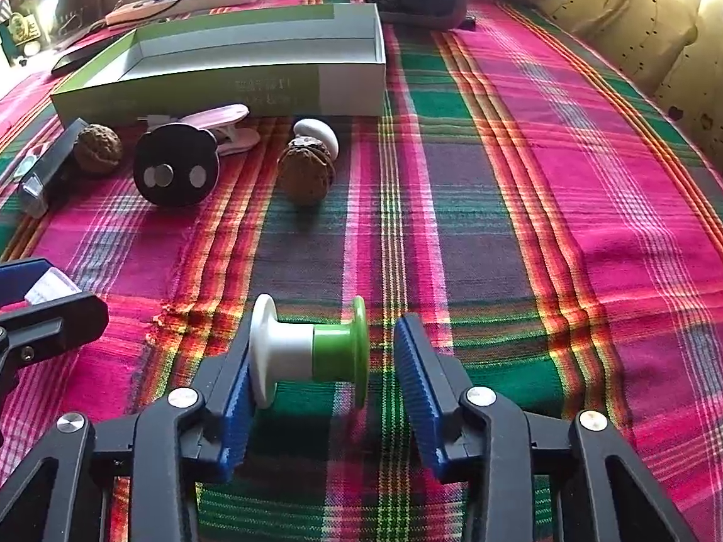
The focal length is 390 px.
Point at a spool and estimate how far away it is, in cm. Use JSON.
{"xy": [317, 353], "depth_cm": 9.9}
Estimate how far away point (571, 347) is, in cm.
11.7
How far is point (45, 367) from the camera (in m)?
0.12
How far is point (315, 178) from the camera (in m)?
0.16
